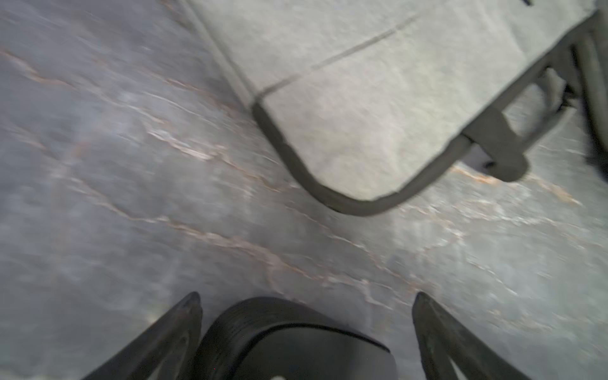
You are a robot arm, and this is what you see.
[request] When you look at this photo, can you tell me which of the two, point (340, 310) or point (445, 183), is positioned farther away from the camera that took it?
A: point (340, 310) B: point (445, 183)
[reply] B
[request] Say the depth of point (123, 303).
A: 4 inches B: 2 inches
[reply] A
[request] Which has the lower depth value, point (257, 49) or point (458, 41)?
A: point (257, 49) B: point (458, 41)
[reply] A
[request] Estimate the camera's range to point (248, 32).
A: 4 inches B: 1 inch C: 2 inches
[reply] A
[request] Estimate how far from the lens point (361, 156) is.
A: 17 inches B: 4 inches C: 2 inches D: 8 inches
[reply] B
